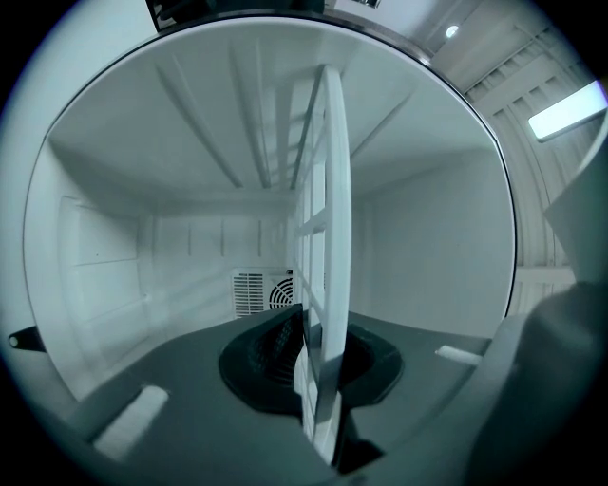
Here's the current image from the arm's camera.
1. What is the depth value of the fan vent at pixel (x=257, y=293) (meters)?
about 0.203 meters
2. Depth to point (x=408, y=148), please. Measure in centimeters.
about 10.6 centimeters
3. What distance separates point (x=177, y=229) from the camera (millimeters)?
about 186 millimeters
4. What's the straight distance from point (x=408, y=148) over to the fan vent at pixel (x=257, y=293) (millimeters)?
about 261 millimeters
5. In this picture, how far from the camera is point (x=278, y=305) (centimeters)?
about 20.3 centimeters
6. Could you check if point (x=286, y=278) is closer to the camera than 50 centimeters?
yep
